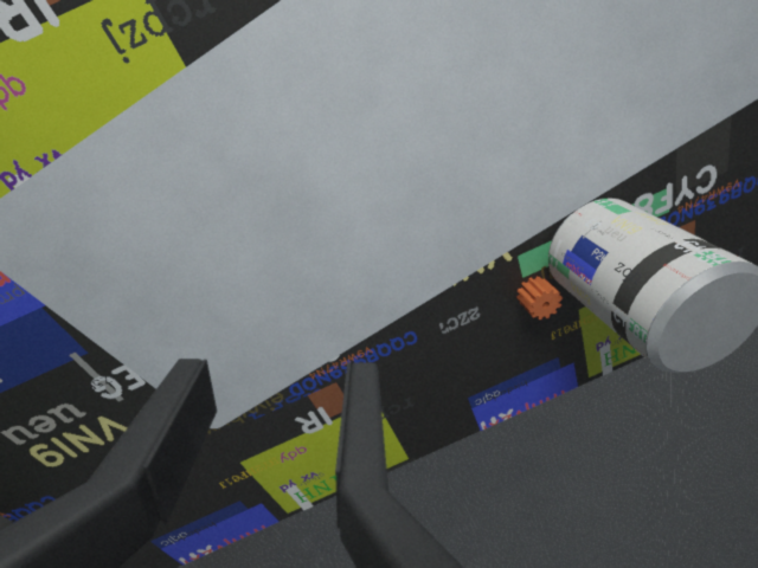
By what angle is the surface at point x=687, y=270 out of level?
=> 90 degrees
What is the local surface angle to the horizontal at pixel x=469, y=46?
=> 0 degrees
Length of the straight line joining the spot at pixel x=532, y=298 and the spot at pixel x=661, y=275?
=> 9.9 cm
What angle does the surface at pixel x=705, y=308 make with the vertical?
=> 90 degrees
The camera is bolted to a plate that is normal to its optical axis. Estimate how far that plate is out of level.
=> 32 degrees
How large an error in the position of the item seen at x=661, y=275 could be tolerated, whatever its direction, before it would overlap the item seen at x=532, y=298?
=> 0.5 cm
